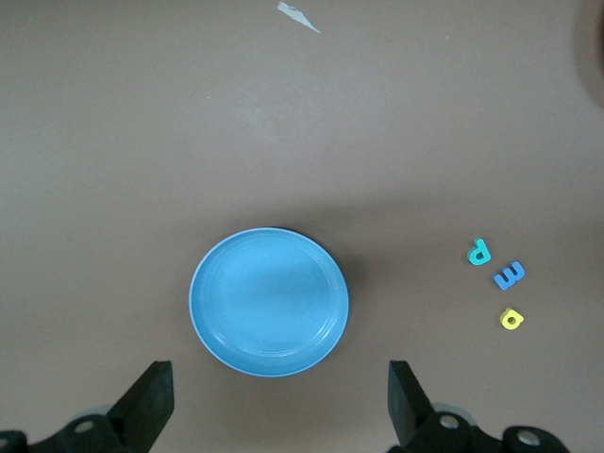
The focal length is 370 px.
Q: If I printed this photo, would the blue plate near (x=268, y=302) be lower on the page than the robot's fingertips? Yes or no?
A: No
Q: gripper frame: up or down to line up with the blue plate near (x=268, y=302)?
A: Down
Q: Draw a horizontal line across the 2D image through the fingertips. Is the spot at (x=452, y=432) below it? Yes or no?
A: Yes
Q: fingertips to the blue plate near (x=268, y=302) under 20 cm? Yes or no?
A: No
